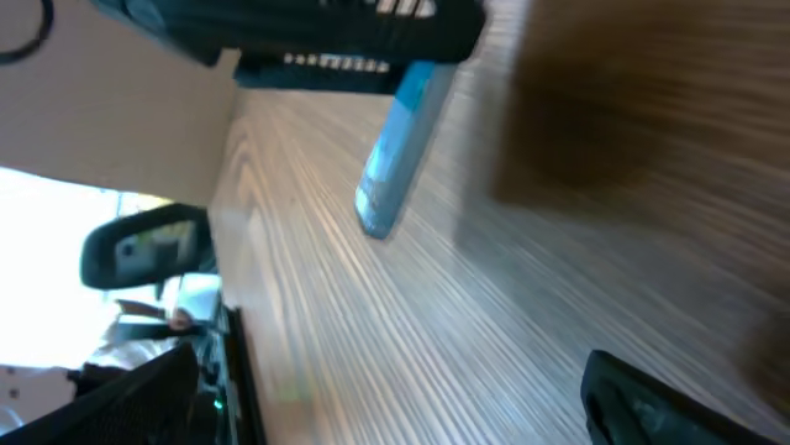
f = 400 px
What does the arm have to do, in the gripper's frame, to bring its fingertips to the phone?
A: right by 0.1 cm; up by 4.1 cm; forward by 4.4 cm B: right by 0.1 cm; down by 4.1 cm; forward by 4.4 cm
A: right by 0.1 cm; up by 4.1 cm; forward by 4.4 cm
